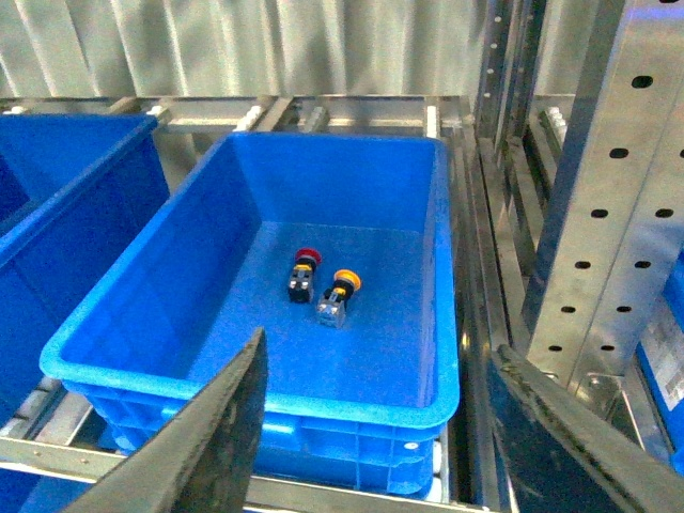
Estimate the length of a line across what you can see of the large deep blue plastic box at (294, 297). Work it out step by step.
True size ≈ 32.8 cm
Opposite edges: (111, 268), (455, 324)
Size in pixels = √((455 − 111)² + (324 − 268)²) = 349 px
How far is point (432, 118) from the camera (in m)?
1.003
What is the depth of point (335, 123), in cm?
110.2
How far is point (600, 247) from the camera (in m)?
0.340
